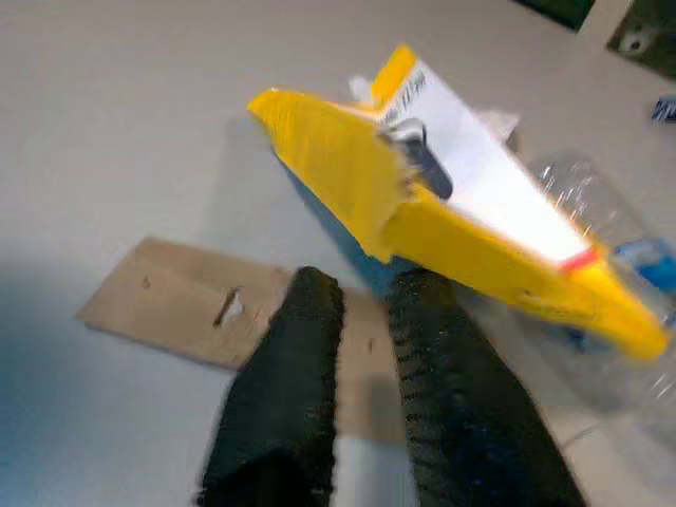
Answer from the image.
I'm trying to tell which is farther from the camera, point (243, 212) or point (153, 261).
Of point (243, 212) and point (153, 261), the more distant from the viewpoint is point (243, 212).
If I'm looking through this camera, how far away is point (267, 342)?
The z-distance from the camera to point (267, 342) is 0.070 metres.
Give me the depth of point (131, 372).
Point (131, 372) has a depth from the camera of 0.153 metres.
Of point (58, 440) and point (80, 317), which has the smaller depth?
In the depth comparison of point (58, 440) and point (80, 317), the closer one is point (58, 440).
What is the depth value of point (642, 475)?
By my estimate, point (642, 475) is 0.153 metres from the camera.
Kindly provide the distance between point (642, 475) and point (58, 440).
From point (642, 475) to point (58, 440) it is 0.199 metres.
